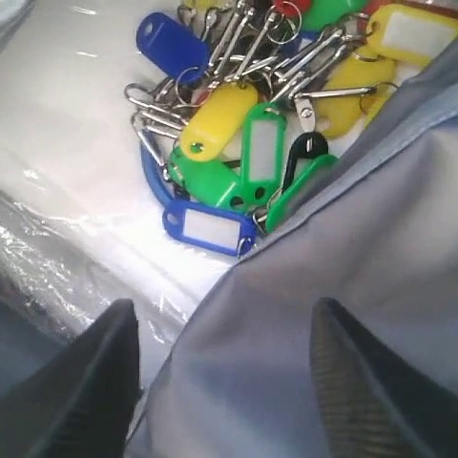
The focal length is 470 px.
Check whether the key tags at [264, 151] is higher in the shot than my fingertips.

Yes.

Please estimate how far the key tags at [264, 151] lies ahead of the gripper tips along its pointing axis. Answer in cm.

About 11.8 cm.

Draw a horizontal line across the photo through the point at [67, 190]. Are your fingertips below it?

Yes.

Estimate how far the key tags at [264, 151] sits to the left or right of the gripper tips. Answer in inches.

Around 0.8 in to the right.

